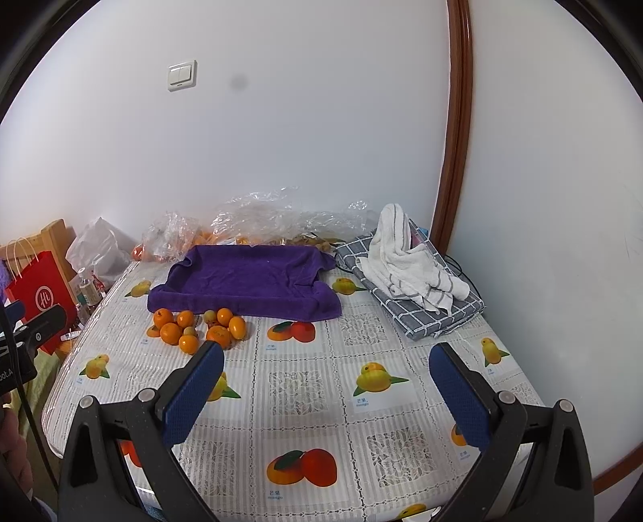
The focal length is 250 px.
Depth-wise, which is further back, the spot at pixel [291, 395] or the spot at pixel [213, 261]?
Answer: The spot at pixel [213, 261]
depth check: the spot at pixel [324, 178] vs the spot at pixel [147, 381], which is farther
Answer: The spot at pixel [324, 178]
So how far away from us is the spot at pixel [374, 109] in this picture?
Answer: About 562 mm
Between the spot at pixel [340, 117] and the spot at pixel [199, 287], which is at greater depth?
Answer: The spot at pixel [340, 117]
Tell me the distance between the spot at pixel [324, 178] and the spot at pixel [291, 395].
Answer: About 557 mm
How far is the spot at pixel [374, 109] away from the spot at pixel [340, 117]?
Answer: About 99 mm
